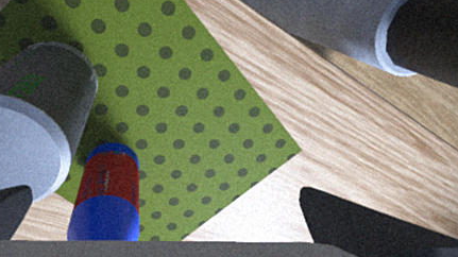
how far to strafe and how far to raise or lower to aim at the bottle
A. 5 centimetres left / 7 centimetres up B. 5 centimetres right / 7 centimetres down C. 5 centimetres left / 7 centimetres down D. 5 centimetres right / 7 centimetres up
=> C
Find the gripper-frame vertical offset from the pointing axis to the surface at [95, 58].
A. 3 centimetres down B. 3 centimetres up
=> B
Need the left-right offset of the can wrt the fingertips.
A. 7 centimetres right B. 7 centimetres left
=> B
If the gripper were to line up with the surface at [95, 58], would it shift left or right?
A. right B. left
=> B
